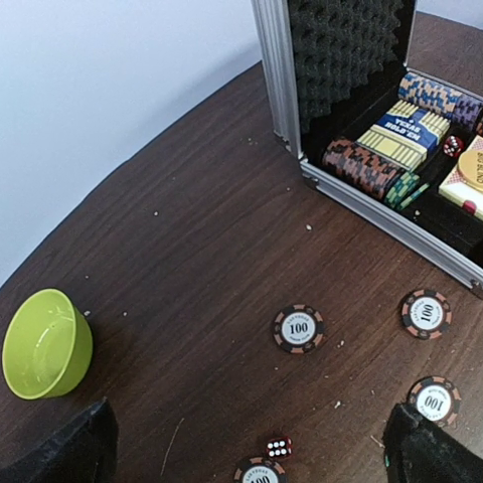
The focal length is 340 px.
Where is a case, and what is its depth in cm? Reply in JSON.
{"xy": [335, 54], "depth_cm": 26.1}
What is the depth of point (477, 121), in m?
0.275
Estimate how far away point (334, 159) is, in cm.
29.6
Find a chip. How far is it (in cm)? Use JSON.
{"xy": [297, 327], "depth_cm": 26.2}
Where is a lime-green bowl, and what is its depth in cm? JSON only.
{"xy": [47, 352], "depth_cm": 31.5}
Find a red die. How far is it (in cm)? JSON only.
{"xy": [280, 448], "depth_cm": 21.1}
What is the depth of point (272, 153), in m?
0.377
